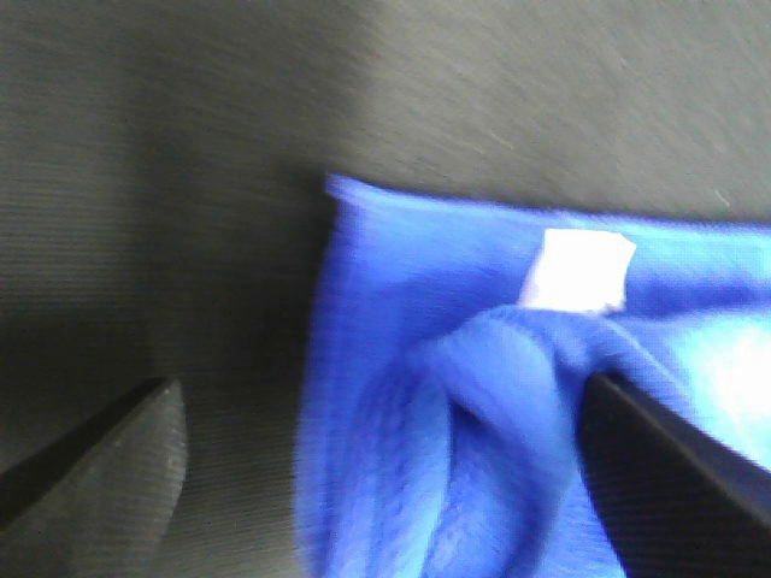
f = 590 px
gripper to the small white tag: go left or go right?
Right

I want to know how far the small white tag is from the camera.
0.154 metres

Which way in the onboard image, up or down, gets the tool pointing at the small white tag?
Up

